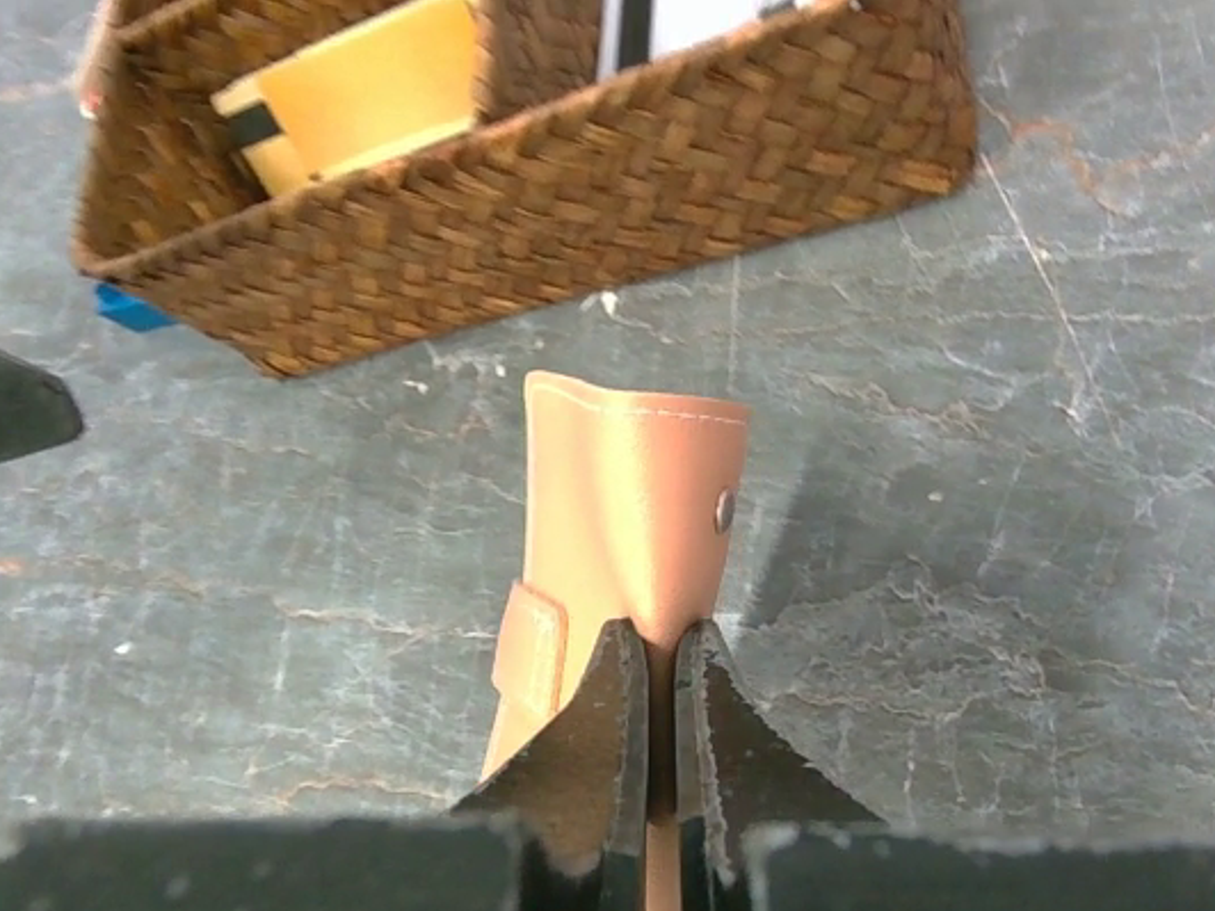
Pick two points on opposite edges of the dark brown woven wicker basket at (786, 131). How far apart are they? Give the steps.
Real size ≈ 26.9 cm
Edges: (85, 175), (967, 175)
Size in the image = 967 - 85 = 882 px
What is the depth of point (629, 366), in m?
0.299
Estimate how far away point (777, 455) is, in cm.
27.0
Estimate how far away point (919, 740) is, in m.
0.235
